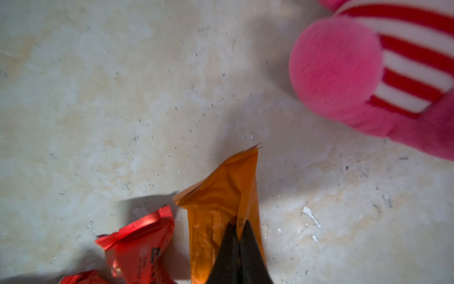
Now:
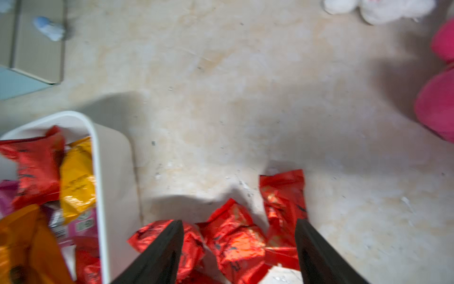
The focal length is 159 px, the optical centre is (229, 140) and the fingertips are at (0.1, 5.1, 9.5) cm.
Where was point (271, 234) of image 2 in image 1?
out of view
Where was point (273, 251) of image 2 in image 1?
out of view
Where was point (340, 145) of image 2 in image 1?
[222, 156]
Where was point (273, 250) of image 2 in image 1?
out of view
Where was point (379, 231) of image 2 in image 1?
[281, 258]
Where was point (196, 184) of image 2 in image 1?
[34, 255]
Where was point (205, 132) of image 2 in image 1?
[31, 175]
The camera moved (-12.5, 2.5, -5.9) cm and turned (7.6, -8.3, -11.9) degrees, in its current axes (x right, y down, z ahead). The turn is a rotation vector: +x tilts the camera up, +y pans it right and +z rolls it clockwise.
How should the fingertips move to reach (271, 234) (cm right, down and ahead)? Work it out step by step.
Same point in image 1: out of view, so can't triangulate
Depth by eye ≈ 16.3 cm
Right of the camera ≈ 4.3 cm
Down from the camera ≈ 9.0 cm
Offset = (right, down, depth) - fingertips = (4.3, 9.0, 16.3) - (0.1, 5.1, 9.5) = (4.2, 3.9, 6.8) cm
If I closed now, would that point be between the fingertips? no
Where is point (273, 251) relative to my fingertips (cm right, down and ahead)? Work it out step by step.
Same point in image 1: out of view, so can't triangulate
Depth by eye ≈ 15.0 cm
Right of the camera ≈ 4.2 cm
Down from the camera ≈ 9.8 cm
Offset = (right, down, depth) - fingertips = (4.2, 9.8, 15.0) - (0.1, 5.1, 9.5) = (4.1, 4.7, 5.5) cm
If I closed now, would that point be between the fingertips? no
